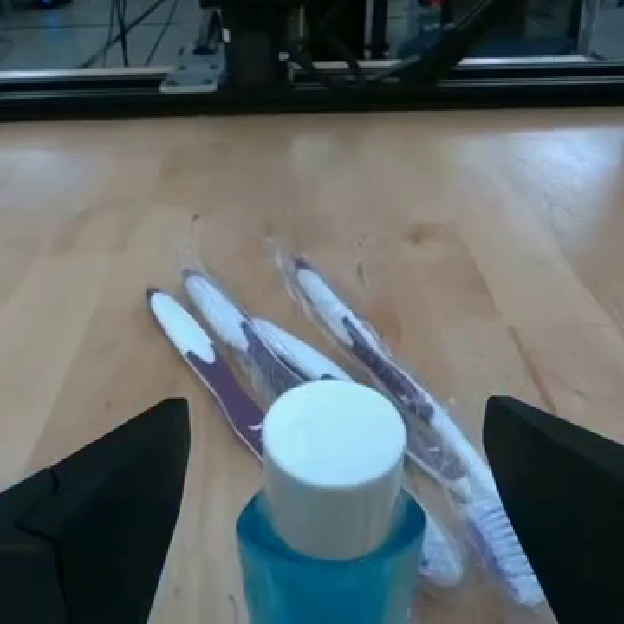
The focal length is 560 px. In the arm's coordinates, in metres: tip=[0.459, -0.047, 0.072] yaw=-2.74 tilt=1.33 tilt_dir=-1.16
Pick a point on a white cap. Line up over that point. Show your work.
White cap: at (330, 494)
Where the gripper would land: (326, 619)
Offset right in the picture ≈ -0.003 m
Offset up in the picture ≈ -0.027 m (measured parallel to the ground, though from here the point appears above the landing spot)
Picture right, in the arm's axes = (cos(yaw), sin(yaw)) = (cos(-2.74), sin(-2.74)) = (-0.920, -0.391)
Picture up, in the arm's axes = (-sin(yaw), cos(yaw)) = (0.391, -0.920)
Move = offset right × picture right + offset up × picture up = -0.003 × (-0.920, -0.391) + (-0.027) × (0.391, -0.920) = (-0.008, 0.026) m
Goal = tip + move = (0.459, -0.047) + (-0.008, 0.026) = (0.451, -0.021) m
Length of the move = √((-0.008)² + 0.026²) = 0.027 m
Lined up to begin with (within 0.02 m)? 0.027 ≥ 0.02, so no
